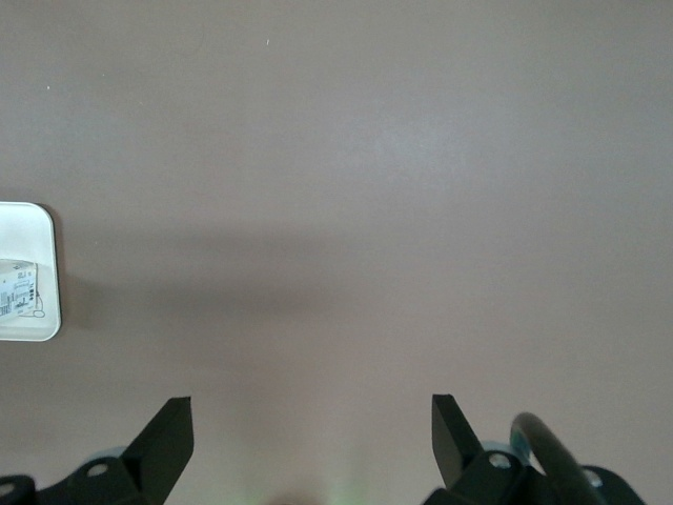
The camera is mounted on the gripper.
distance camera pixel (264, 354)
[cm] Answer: 64.8 cm
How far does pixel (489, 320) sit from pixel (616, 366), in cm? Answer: 22.2 cm
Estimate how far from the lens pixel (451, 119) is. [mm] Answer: 578 mm
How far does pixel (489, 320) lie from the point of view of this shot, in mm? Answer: 631 mm
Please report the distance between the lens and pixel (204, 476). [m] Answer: 0.692 m
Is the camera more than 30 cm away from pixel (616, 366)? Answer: Yes
